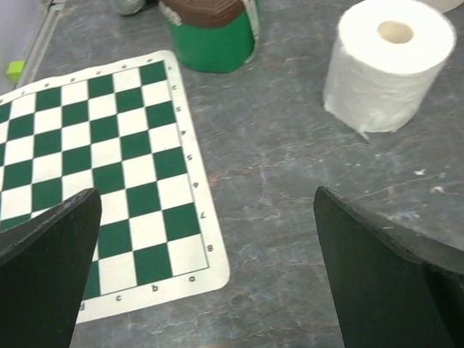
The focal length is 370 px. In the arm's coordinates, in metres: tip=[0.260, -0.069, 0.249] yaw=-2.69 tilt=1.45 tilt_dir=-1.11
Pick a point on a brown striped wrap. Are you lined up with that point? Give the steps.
Brown striped wrap: pixel (207, 6)
Where the gripper would land if it went straight down: (231, 308)
Error right in the image ≈ -0.012 m
Error up in the image ≈ 0.293 m
Image right, in the arm's axes = (cos(yaw), sin(yaw)) = (cos(-2.69), sin(-2.69)) = (-0.900, -0.436)
Image up, in the arm's axes = (-sin(yaw), cos(yaw)) = (0.436, -0.900)
Move = error right * image right + error up * image up = -0.012 * (-0.900, -0.436) + 0.293 * (0.436, -0.900) = (0.139, -0.258) m
New position = tip + move = (0.260, -0.069) + (0.139, -0.258) = (0.399, -0.327) m
Length of the move = sqrt(0.139^2 + (-0.258)^2) = 0.293 m
Lined up (within 0.02 m)? 0.293 >= 0.02, so no
